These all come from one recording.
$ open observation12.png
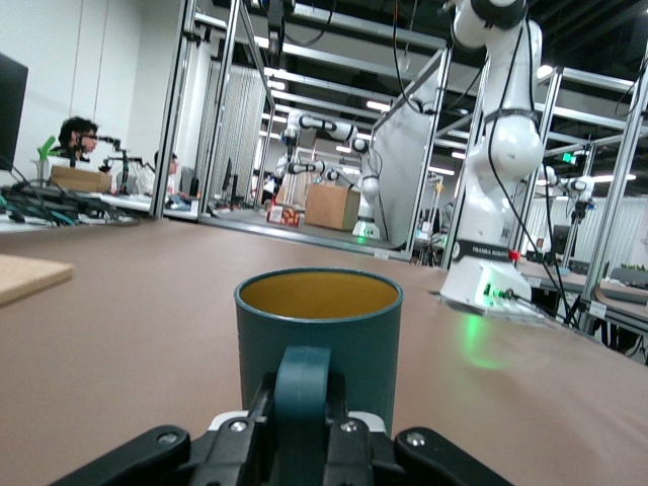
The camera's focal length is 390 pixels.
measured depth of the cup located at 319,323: 14.3 centimeters
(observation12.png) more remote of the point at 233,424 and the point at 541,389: the point at 541,389
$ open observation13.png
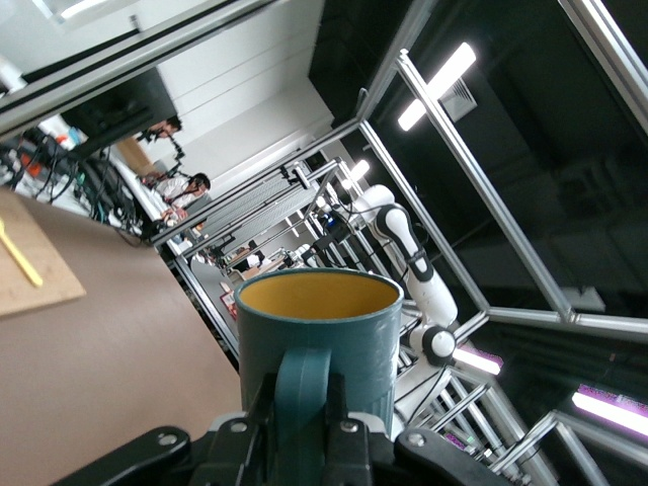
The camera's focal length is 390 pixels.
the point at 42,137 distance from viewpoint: 100.5 centimeters
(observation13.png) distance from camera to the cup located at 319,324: 14.6 centimeters
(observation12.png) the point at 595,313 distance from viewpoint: 154.3 centimeters
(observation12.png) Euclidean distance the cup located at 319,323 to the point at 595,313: 177.7 centimeters
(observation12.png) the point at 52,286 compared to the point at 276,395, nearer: the point at 276,395
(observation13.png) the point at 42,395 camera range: 52.0 centimeters
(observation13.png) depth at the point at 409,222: 119.8 centimeters
